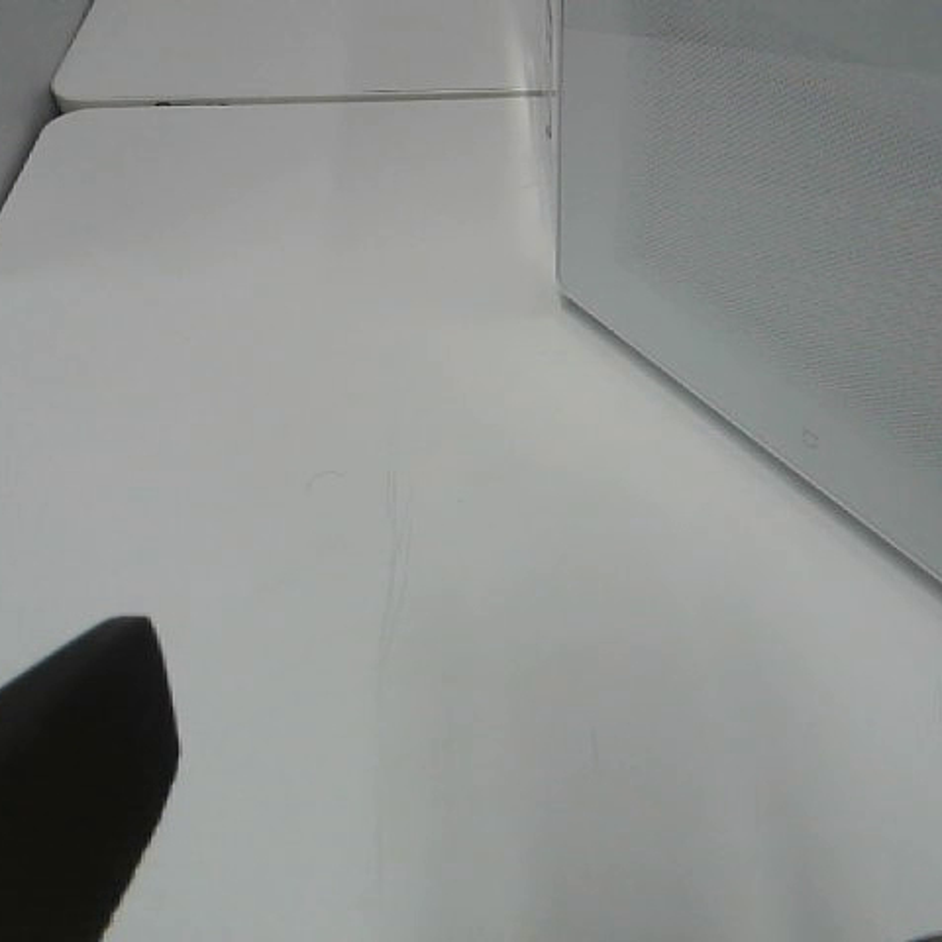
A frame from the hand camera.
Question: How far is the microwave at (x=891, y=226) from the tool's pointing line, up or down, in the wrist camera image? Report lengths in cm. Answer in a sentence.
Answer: Offset is 1.6cm up.

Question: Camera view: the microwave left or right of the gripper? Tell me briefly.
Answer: Right, I think.

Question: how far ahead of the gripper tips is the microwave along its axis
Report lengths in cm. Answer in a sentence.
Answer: It's 25.1cm.

